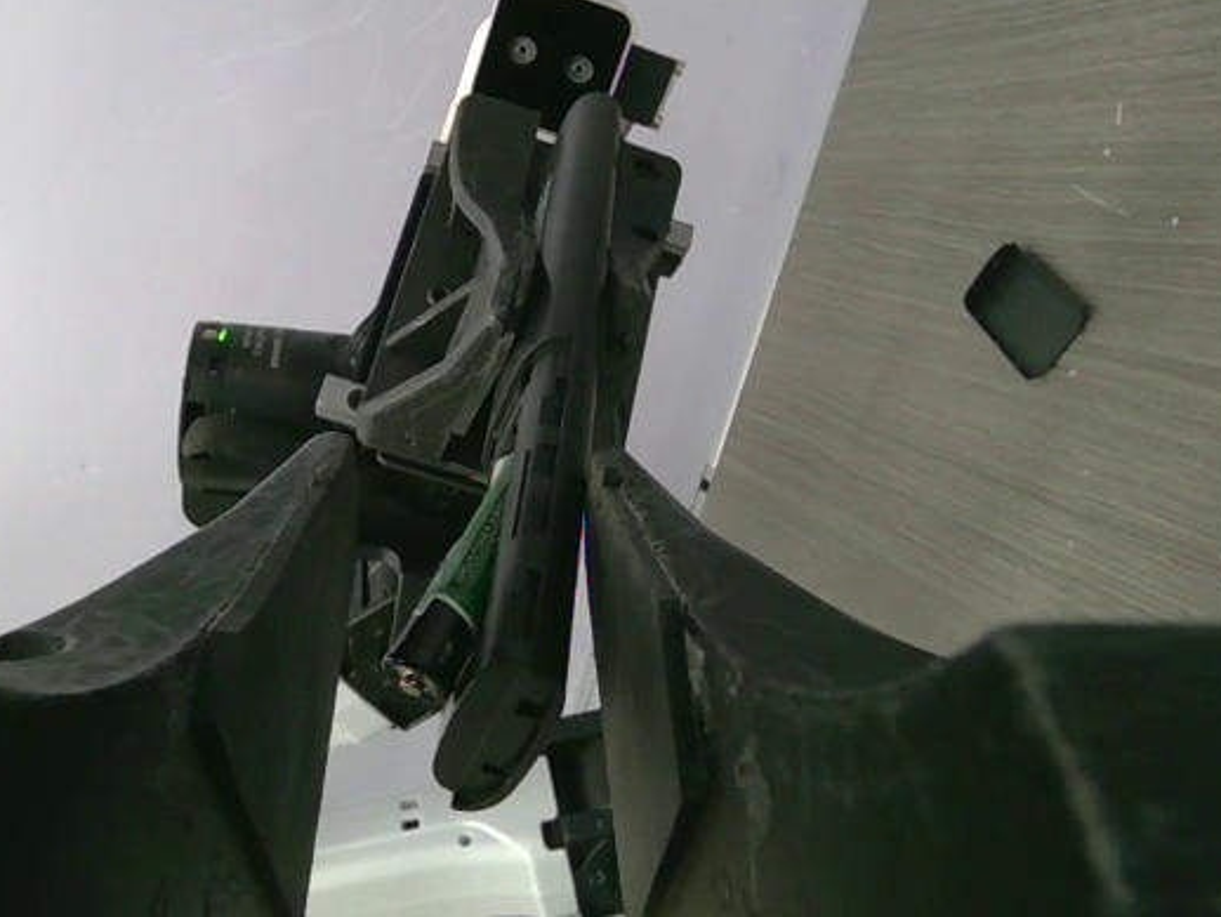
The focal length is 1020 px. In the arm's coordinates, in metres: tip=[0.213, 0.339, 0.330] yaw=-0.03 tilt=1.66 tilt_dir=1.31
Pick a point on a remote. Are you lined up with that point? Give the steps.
Remote: pixel (564, 378)
Going straight down, the gripper lands at: (504, 480)
Gap right in the image ≈ 0.008 m
Gap up in the image ≈ 0.017 m
Image right, in the arm's axes = (cos(yaw), sin(yaw)) = (cos(-0.03), sin(-0.03)) = (1.000, -0.030)
Image up, in the arm's axes = (-sin(yaw), cos(yaw)) = (0.030, 1.000)
Move = gap right × image right + gap up × image up = 0.008 × (1.000, -0.030) + 0.017 × (0.030, 1.000) = (0.009, 0.017) m
Goal = tip + move = (0.213, 0.339) + (0.009, 0.017) = (0.222, 0.356) m
Distance to move = √(0.009² + 0.017²) = 0.019 m
Lined up (within 0.02 m)? 0.019 < 0.02, so yes
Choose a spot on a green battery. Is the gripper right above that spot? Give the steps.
Green battery: pixel (486, 550)
Going straight down, the gripper lands at: (504, 480)
Gap right in the image ≈ -0.003 m
Gap up in the image ≈ -0.012 m
Image right, in the arm's axes = (cos(yaw), sin(yaw)) = (cos(-0.03), sin(-0.03)) = (1.000, -0.030)
Image up, in the arm's axes = (-sin(yaw), cos(yaw)) = (0.030, 1.000)
Move = gap right × image right + gap up × image up = -0.003 × (1.000, -0.030) + (-0.012) × (0.030, 1.000) = (-0.003, -0.012) m
Goal = tip + move = (0.213, 0.339) + (-0.003, -0.012) = (0.210, 0.327) m
Distance to move = √((-0.003)² + (-0.012)²) = 0.012 m
Lined up (within 0.02 m)? 0.012 < 0.02, so yes
